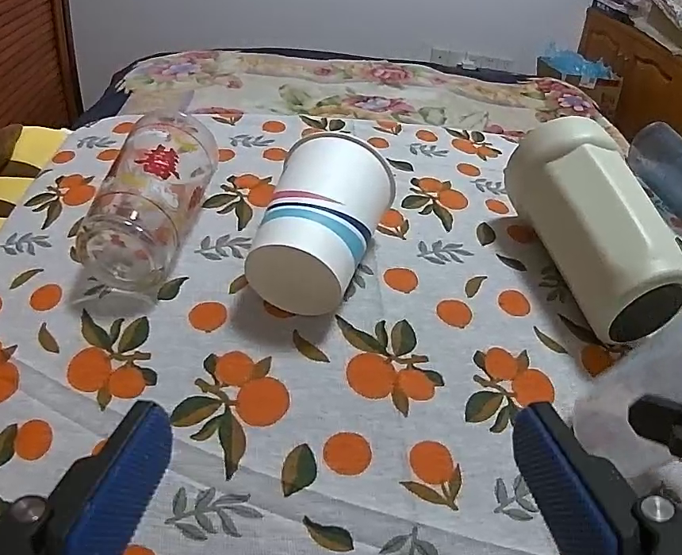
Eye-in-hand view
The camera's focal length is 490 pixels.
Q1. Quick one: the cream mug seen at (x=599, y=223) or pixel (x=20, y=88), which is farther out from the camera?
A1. pixel (x=20, y=88)

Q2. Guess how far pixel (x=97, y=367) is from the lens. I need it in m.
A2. 0.215

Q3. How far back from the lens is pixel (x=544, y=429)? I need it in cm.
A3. 9.9

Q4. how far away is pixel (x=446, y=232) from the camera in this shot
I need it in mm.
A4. 323

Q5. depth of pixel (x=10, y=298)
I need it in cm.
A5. 23.6

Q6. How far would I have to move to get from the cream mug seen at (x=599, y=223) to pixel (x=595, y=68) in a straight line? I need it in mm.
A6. 1965

